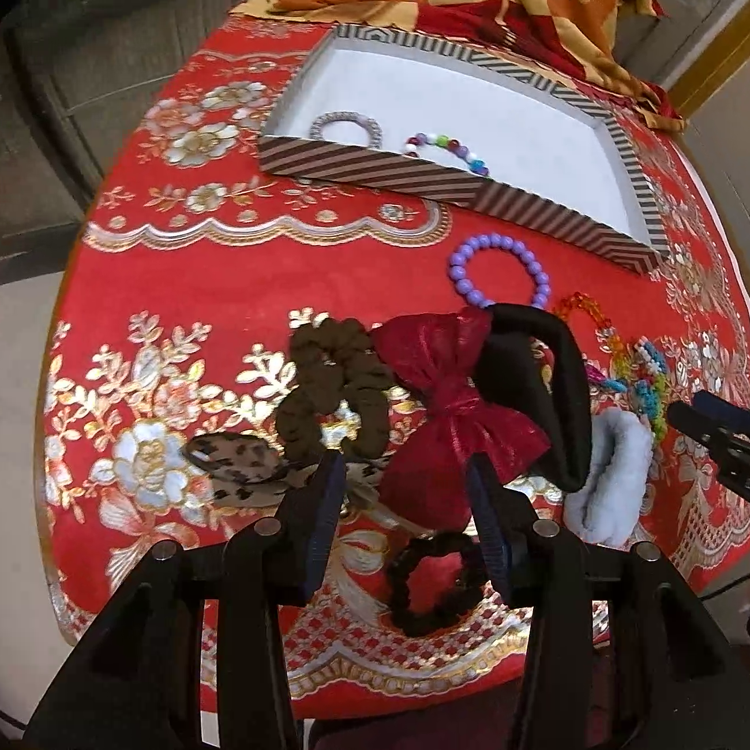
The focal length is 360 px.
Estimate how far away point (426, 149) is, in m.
0.234
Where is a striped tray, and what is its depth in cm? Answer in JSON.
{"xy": [285, 154], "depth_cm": 18.4}
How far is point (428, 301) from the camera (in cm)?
20.7
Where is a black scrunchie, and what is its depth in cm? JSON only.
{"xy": [464, 595], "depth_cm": 16.3}
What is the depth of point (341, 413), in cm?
18.2
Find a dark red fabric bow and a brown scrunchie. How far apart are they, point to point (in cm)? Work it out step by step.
Dark red fabric bow: pixel (432, 352), depth ≈ 17.3 cm
Brown scrunchie: pixel (336, 360), depth ≈ 17.3 cm
Difference across the image ≈ 4.7 cm
Depth difference = 17.3 - 17.3 = 0.0 cm
Distance = √(difference across the image² + depth difference²) = √(4.7² + 0.0²) = 4.7 cm
